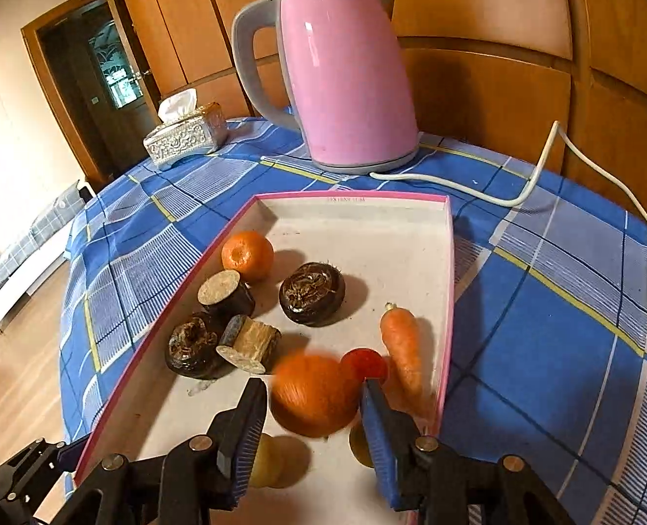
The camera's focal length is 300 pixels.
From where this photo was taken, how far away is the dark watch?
Not in the image
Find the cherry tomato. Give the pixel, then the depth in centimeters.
(365, 363), 14.4 cm
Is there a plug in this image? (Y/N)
N
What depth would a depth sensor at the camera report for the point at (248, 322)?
16.9 cm
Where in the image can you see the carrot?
(401, 341)
